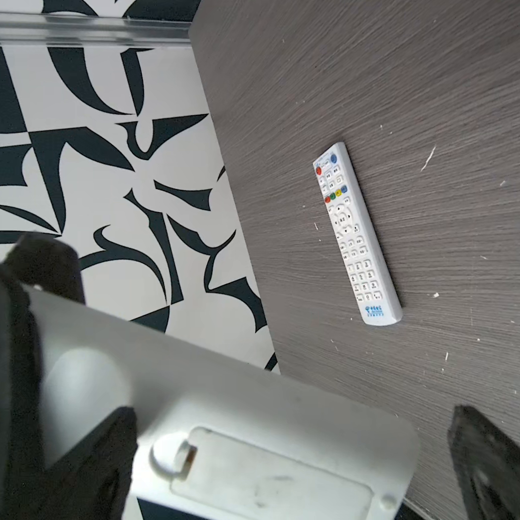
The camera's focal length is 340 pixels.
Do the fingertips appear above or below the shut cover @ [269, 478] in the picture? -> above
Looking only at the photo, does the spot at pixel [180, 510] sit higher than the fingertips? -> no
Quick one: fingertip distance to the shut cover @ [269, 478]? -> around 2.1cm
